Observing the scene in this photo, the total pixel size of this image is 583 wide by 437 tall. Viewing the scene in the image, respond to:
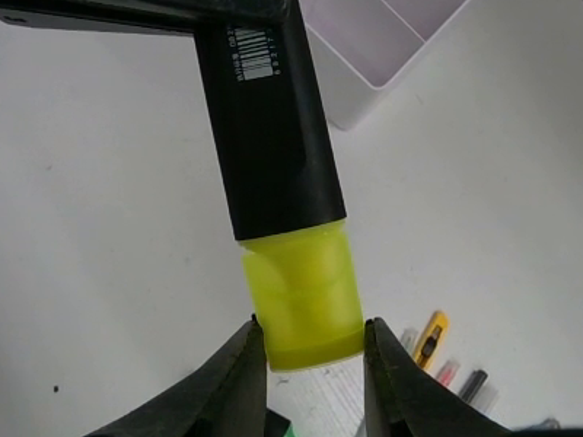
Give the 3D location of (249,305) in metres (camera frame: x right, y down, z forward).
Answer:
(-0.030, 0.063, 0.421)

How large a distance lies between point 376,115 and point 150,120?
7.46 inches

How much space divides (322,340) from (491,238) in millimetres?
400

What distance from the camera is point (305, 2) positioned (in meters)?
0.452

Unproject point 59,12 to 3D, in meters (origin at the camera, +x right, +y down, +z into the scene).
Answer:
(-0.057, -0.050, 0.148)

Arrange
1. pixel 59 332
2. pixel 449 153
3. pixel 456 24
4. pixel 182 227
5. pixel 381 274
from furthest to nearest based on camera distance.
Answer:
pixel 456 24
pixel 449 153
pixel 381 274
pixel 182 227
pixel 59 332

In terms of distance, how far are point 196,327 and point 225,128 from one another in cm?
29.3

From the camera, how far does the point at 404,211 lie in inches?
18.98

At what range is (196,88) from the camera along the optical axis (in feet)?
1.534

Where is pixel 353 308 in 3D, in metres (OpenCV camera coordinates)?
(0.015, 0.022, 0.139)

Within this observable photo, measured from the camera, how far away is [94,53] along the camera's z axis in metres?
0.454

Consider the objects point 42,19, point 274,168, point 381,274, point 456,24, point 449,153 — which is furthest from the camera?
point 456,24

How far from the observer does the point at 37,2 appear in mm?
147

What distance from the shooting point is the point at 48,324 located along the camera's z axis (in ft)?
1.254

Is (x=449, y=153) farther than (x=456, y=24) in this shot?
No

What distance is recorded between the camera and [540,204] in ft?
1.721

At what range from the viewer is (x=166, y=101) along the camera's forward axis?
0.457 metres

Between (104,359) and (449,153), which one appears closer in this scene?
(104,359)

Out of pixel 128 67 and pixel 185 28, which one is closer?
pixel 185 28

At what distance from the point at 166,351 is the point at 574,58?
1.672 ft

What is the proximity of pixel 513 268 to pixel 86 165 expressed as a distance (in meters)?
0.357

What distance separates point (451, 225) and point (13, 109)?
34.9 cm

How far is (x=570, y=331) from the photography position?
1.603 feet
